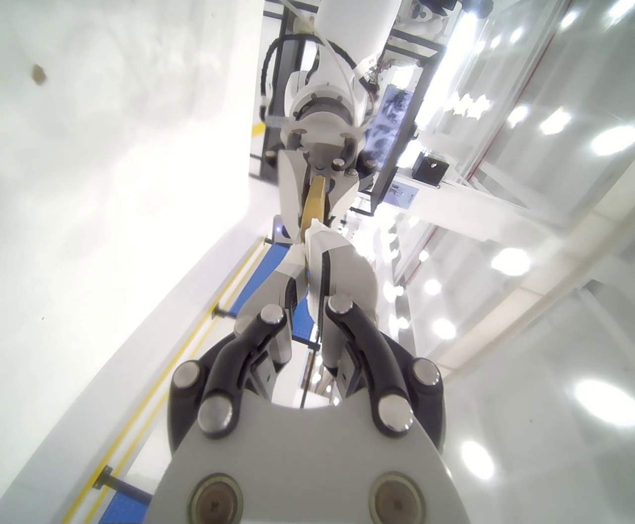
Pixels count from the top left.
(1) Report the depth value at the spot at pixel (212,272). [metres]
Solution: Approximately 2.24 metres
(2) Would you say the spot at pixel (189,329) sits under 5 metres away from the camera?
Solution: Yes
(3) Depth of the spot at pixel (357,363) from the viewer, in metres?
Solution: Approximately 0.08 metres
